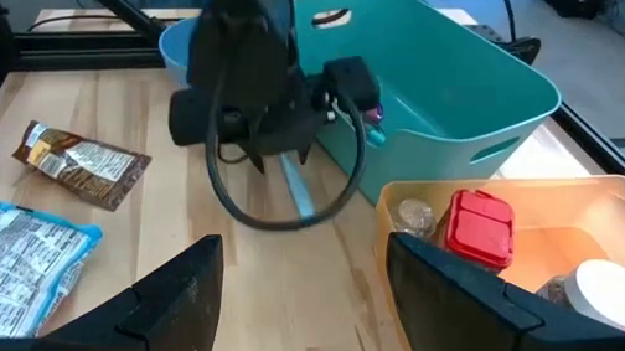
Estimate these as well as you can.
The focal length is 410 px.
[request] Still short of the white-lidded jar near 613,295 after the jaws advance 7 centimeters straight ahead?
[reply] Yep
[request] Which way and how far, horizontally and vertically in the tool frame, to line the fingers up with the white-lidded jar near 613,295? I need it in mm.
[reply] right 190, down 89
